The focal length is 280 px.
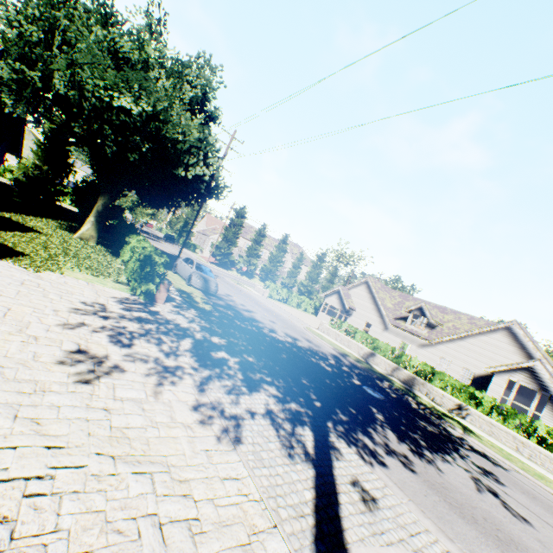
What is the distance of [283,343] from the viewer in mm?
14117

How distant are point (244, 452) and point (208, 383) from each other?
7.09 ft

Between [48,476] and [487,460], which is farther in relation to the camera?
[487,460]

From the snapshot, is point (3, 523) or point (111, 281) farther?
point (111, 281)

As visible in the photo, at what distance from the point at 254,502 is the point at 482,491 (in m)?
7.37

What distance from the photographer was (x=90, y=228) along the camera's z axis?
17.3 m

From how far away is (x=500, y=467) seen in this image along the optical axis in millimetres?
10281

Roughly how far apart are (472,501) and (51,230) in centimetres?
2089

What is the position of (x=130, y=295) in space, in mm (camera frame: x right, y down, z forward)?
(-5619, 717, 10672)

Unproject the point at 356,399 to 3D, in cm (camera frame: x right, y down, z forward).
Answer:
(301, 463, 1041)

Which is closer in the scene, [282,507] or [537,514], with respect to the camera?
[282,507]

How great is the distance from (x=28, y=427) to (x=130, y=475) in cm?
141

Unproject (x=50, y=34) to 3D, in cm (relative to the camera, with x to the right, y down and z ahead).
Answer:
(-1052, -1125, 1288)

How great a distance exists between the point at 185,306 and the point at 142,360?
6.13 meters

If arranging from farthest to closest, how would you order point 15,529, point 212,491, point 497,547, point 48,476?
point 497,547, point 212,491, point 48,476, point 15,529

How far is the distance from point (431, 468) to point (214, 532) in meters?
6.80

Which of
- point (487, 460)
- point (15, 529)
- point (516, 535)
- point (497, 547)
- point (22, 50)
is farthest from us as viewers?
point (22, 50)

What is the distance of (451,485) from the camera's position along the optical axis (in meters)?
6.99

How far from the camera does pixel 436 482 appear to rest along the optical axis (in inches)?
267

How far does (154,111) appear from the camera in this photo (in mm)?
12773

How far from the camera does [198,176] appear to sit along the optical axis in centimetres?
1711

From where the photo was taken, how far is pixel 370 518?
14.7ft

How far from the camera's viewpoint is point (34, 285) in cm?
761
